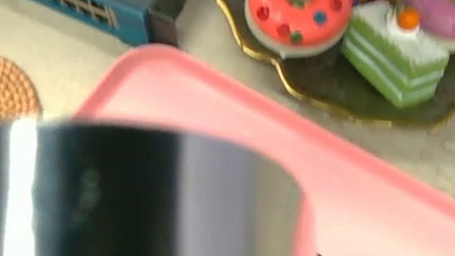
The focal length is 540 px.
Operator: Which way should the red donut slide to get closer to the centre of the photo, right or left? Format: JSON
Robot: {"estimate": "left"}
Operator: Scanning this image left to right, as in English, would you reach the red donut after or before the centre? Format: JSON
Robot: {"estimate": "after"}
